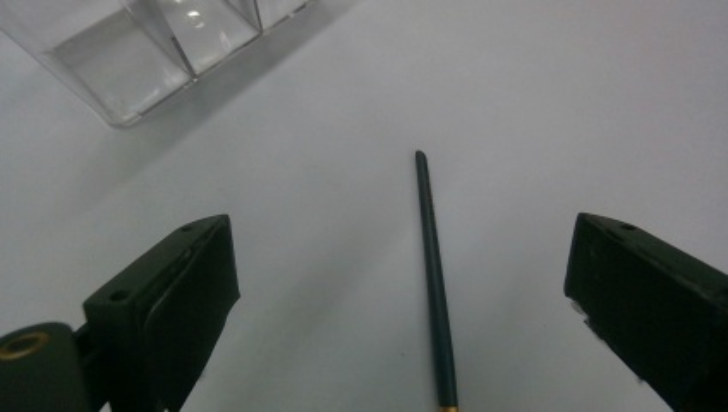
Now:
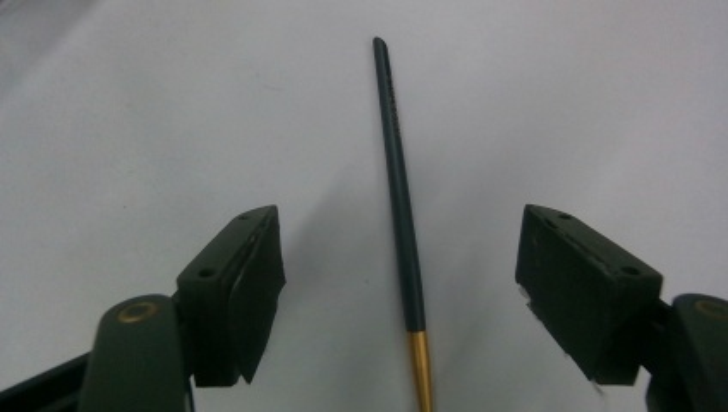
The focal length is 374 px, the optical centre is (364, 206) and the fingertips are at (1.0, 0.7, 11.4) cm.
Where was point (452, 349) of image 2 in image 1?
out of view
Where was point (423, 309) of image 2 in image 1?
[454, 380]
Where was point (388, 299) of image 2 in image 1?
[422, 371]
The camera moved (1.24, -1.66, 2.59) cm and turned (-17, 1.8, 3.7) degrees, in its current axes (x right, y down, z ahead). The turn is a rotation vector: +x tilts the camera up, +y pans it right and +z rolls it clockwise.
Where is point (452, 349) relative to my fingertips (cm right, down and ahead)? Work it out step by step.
In image 1: out of view, so can't triangulate
Depth by eye ~ 14.6 cm
Right of the camera = (x - centre x) * depth / focal length = (452 - 364) * 14.6 / 374 = 3.4 cm
Down from the camera = (y - centre y) * depth / focal length = (349 - 206) * 14.6 / 374 = 5.6 cm
From the fingertips = (right, down, depth) - fingertips = (3.4, 5.6, 14.6) - (1.0, 0.7, 11.4) = (2.4, 4.9, 3.2) cm
Would the fingertips close on that exact spot? no
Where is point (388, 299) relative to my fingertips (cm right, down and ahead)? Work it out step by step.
In image 1: (422, 371)
Lens distortion: small
Without the rotation = (422, 371) rotated by (17, -1.8, -3.7) degrees = (412, 247)
Disparity in y = 247 - 299 = -52 px
Pixels from centre = 247 - 206 = 41 px
Depth = (focal length * move down - pixels from centre * move ahead) / disparity = (374 * (-1.66) - 41 * 2.59) / (-52) = (-620.84 - 106.19) / (-52) = -727.03 / (-52) = 14.0 cm
Right of the camera = (x - centre x) * depth / focal length = (388 - 364) * 14.0 / 374 = 0.9 cm
Down from the camera = (y - centre y) * depth / focal length = (299 - 206) * 14.0 / 374 = 3.5 cm
From the fingertips = (right, down, depth) - fingertips = (0.9, 3.5, 14.0) - (1.0, 0.7, 11.4) = (-0.1, 2.8, 2.6) cm
Would the fingertips close on that exact spot? no
